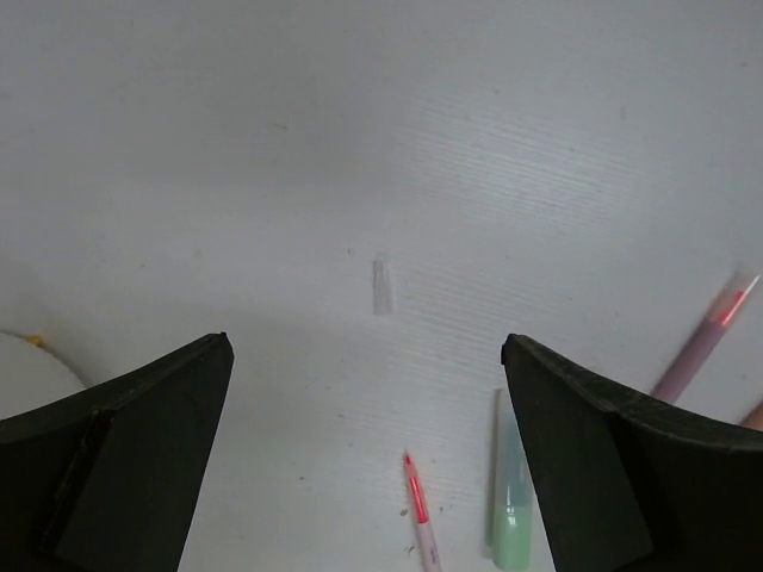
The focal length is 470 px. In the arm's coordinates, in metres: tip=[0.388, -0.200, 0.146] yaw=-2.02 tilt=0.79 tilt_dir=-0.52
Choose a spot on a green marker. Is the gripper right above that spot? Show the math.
Green marker: at (513, 509)
Where the gripper would land: (359, 297)
Offset right in the image ≈ 0.093 m
Offset up in the image ≈ -0.134 m
Image right, in the arm's axes = (cos(yaw), sin(yaw)) = (cos(-2.02), sin(-2.02)) = (-0.434, -0.901)
Image up, in the arm's axes = (-sin(yaw), cos(yaw)) = (0.901, -0.434)
Move = offset right × image right + offset up × image up = 0.093 × (-0.434, -0.901) + (-0.134) × (0.901, -0.434) = (-0.161, -0.026) m
Goal = tip + move = (0.388, -0.200) + (-0.161, -0.026) = (0.227, -0.226) m
Length of the move = √((-0.161)² + (-0.026)²) = 0.163 m
Lined up (within 0.02 m)? 0.163 ≥ 0.02, so no
